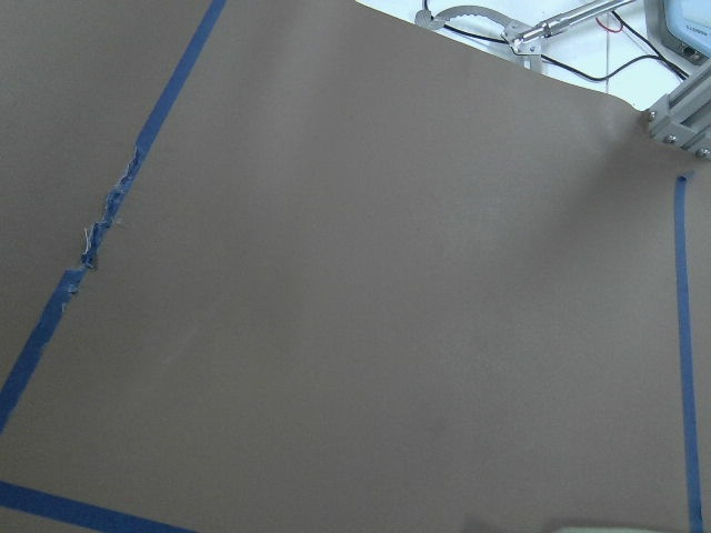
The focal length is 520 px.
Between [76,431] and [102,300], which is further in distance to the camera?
[102,300]

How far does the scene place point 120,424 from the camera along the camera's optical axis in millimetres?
262

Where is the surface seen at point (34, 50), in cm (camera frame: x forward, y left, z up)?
(33.4, 20.9, 14.3)

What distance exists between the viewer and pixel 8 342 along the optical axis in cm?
26.5

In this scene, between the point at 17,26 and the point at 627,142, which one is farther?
the point at 627,142

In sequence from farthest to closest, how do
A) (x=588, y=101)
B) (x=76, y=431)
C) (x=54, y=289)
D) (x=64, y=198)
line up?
(x=588, y=101) → (x=64, y=198) → (x=54, y=289) → (x=76, y=431)

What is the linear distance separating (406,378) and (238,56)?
0.838 feet

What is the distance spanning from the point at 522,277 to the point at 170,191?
9.42 inches

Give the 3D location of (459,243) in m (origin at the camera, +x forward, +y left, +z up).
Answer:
(0.356, -0.071, 0.018)

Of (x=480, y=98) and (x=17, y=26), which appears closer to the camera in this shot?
(x=17, y=26)

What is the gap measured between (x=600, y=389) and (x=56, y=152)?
14.67 inches

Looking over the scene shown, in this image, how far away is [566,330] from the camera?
1.147 ft

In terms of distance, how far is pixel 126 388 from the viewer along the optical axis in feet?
0.885

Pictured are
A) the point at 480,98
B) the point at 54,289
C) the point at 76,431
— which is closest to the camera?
the point at 76,431

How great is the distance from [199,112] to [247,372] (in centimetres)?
17.9

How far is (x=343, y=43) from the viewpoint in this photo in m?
0.403

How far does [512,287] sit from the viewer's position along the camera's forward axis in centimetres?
35.3

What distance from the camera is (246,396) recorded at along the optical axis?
28.2cm

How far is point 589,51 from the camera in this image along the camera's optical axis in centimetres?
64.7

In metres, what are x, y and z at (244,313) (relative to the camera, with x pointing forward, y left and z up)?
(0.301, 0.065, -0.026)

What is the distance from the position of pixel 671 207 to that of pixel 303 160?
0.302 metres

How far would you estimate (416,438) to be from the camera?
0.971 feet

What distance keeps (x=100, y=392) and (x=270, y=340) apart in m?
0.091
